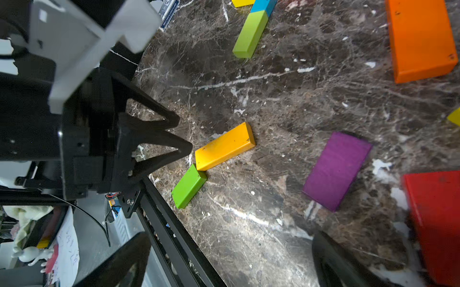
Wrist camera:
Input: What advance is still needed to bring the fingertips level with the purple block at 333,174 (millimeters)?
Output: About 49 mm.
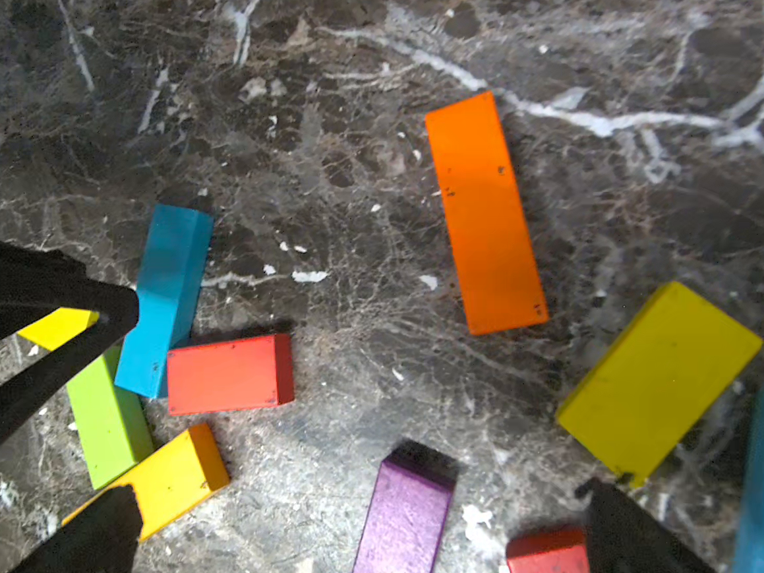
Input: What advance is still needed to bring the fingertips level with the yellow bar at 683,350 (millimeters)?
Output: About 56 mm.
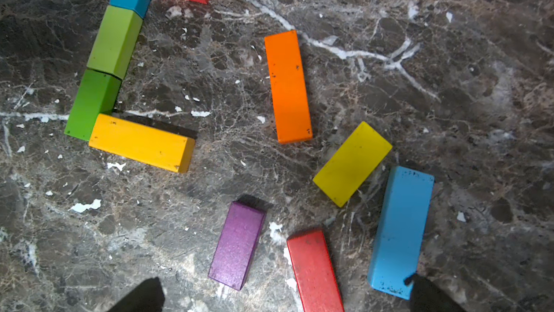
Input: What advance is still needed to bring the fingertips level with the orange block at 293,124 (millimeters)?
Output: About 128 mm.
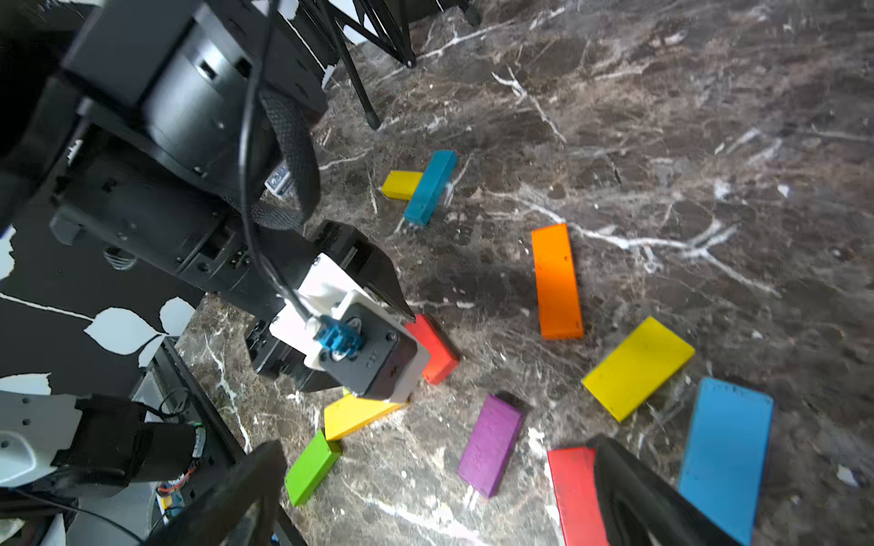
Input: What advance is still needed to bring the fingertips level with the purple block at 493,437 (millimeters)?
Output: About 89 mm.
